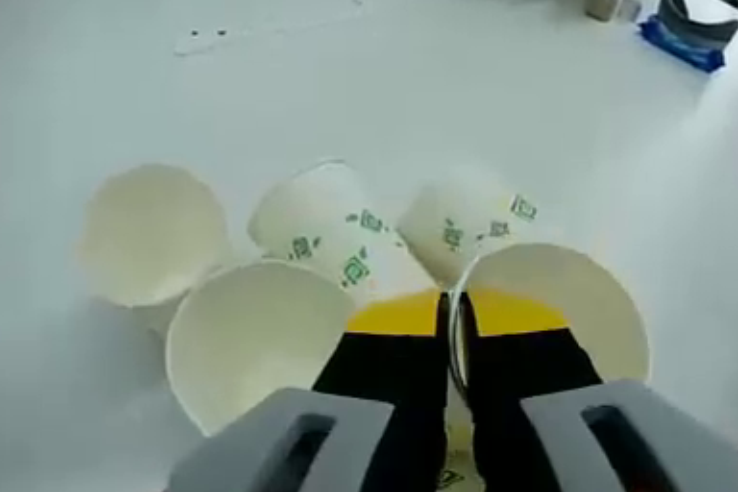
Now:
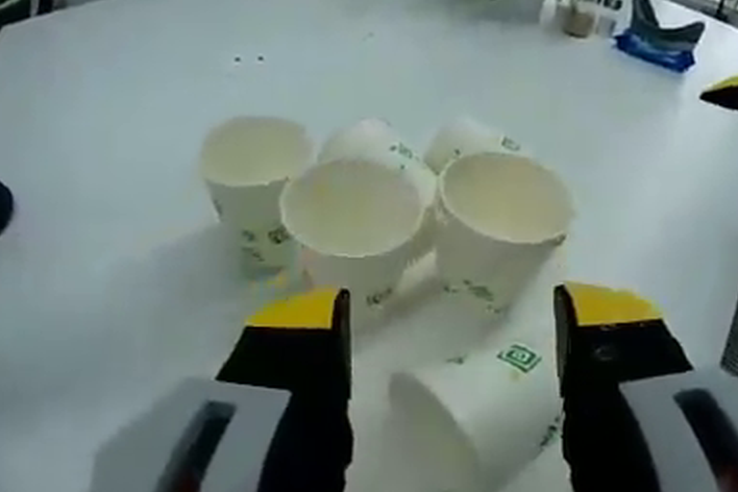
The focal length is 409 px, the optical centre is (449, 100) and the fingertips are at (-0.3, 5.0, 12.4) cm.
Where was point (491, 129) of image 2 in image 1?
[498, 181]
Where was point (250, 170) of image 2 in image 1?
[146, 256]
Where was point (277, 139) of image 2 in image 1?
[182, 201]
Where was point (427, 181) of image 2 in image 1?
[404, 272]
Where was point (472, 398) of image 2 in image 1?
out of view
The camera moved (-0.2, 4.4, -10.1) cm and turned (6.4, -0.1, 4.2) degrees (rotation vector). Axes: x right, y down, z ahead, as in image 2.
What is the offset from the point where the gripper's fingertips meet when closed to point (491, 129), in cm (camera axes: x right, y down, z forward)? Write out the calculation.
Match in image 1: (498, 181)
Lens distortion: small
Without the rotation = (498, 181) rotated by (-6.4, 0.1, -4.2) degrees = (508, 226)
Disparity in y = 226 − 129 = 97 px
Pixels from centre = 226 − 100 = 126 px
Depth = (focal length × move down − pixels from centre × move ahead) ÷ disparity = (409 × 4.4 − 126 × (-10.1)) ÷ 97 = (1799.6 − (-1272.6)) ÷ 97 = 3072.2 ÷ 97 = 31.7 cm
Right of the camera = (x − centre x) × depth ÷ focal length = (491 − 449) × 31.7 ÷ 409 = 3.3 cm
Down from the camera = (y − centre y) × depth ÷ focal length = (129 − 100) × 31.7 ÷ 409 = 2.2 cm
From the fingertips = (right, down, depth) − fingertips = (3.3, 2.2, 31.7) − (-0.3, 5.0, 12.4) = (3.6, -2.8, 19.3) cm
Between the fingers? no
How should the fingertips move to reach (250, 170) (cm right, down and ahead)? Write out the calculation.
Match in image 1: (146, 256)
Lens distortion: too large to triangulate
Depth by eye ≈ 21.6 cm
Right of the camera ≈ -11.6 cm
Down from the camera ≈ 4.1 cm
From the fingertips = (right, down, depth) − fingertips = (-11.6, 4.1, 21.6) − (-0.3, 5.0, 12.4) = (-11.3, -0.9, 9.2) cm
Between the fingers? no
